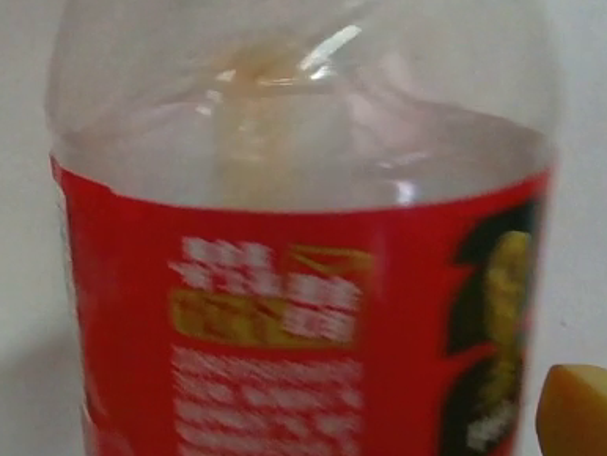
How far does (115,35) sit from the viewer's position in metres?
0.11

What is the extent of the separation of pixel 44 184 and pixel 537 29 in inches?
4.28

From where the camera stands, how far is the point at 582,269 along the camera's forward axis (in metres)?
0.16

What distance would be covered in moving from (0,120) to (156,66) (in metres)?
0.03

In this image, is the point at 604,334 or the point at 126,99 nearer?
the point at 126,99

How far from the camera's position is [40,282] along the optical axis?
125 millimetres

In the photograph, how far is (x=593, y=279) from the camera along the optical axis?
0.533 feet

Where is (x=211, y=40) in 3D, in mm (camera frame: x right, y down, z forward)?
(-18, -37, 117)

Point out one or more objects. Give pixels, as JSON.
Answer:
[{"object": "red label", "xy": [294, 312]}]

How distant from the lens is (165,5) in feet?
0.37

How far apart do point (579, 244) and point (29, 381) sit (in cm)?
13.2

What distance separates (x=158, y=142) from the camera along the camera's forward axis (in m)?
0.12

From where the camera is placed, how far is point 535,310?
161 mm

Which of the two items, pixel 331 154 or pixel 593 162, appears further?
pixel 593 162

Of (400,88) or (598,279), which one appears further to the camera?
(598,279)

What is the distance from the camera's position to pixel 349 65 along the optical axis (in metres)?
0.13

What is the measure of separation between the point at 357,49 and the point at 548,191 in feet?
0.19

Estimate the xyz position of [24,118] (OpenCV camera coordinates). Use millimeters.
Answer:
(-53, -21, 112)
